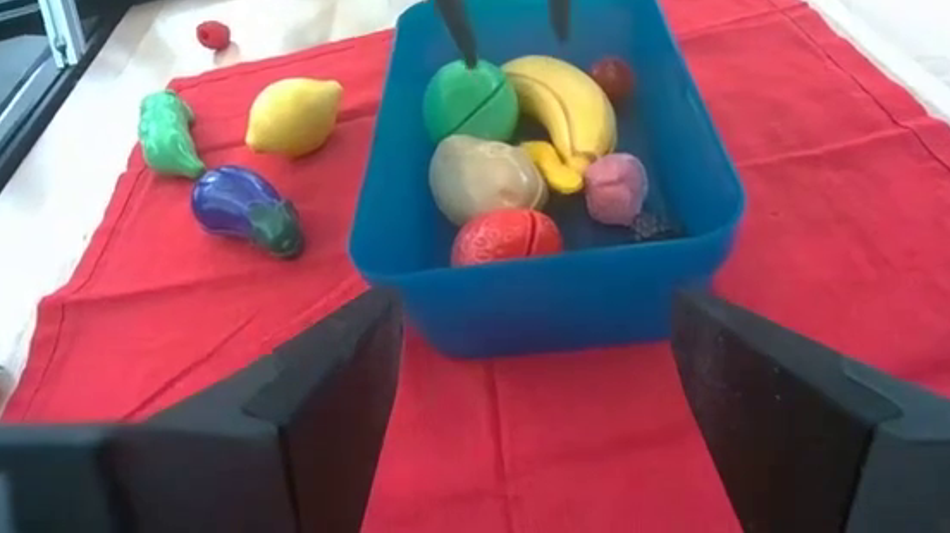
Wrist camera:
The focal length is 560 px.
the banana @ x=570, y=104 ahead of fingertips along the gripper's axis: 18 cm.
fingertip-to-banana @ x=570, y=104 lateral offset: Right: 3 cm.
